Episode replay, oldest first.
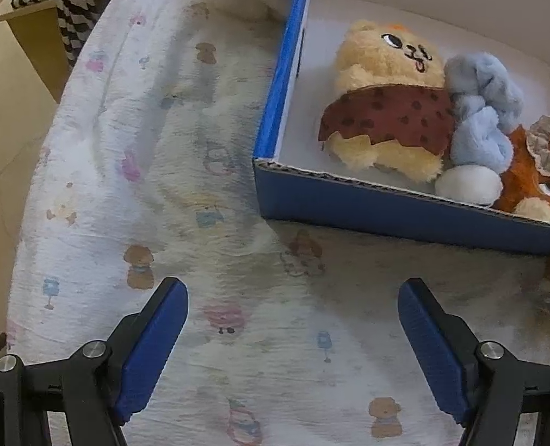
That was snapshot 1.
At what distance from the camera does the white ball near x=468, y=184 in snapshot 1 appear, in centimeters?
The camera is 17.7 cm from the white ball near x=468, y=184 in snapshot 1.
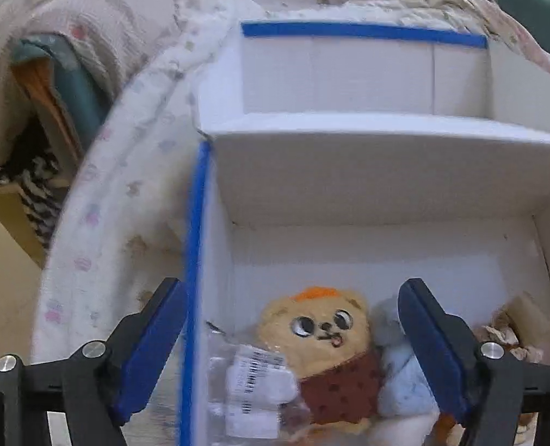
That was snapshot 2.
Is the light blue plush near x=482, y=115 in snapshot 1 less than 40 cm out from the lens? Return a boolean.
true
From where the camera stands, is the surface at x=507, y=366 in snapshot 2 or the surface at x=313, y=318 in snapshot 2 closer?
That would be the surface at x=507, y=366 in snapshot 2.
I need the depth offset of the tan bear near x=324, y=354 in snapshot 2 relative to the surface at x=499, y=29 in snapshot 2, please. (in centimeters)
-52.9 cm, approximately.
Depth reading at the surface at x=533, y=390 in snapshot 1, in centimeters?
Roughly 5.6 cm from the viewpoint.
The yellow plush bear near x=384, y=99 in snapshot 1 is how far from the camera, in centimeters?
Looks like 17.6 cm.
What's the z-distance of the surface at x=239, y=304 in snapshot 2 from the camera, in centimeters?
It's 27.9 cm away.
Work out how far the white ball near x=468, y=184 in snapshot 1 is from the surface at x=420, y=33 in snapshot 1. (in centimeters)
Straight line: 16.8 cm.
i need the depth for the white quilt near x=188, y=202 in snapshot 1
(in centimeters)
I'd say 21.3 cm.
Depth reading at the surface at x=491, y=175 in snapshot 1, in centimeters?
17.9 cm.
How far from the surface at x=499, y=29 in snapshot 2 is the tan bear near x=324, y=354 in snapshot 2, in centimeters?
Straight line: 108.2 cm.
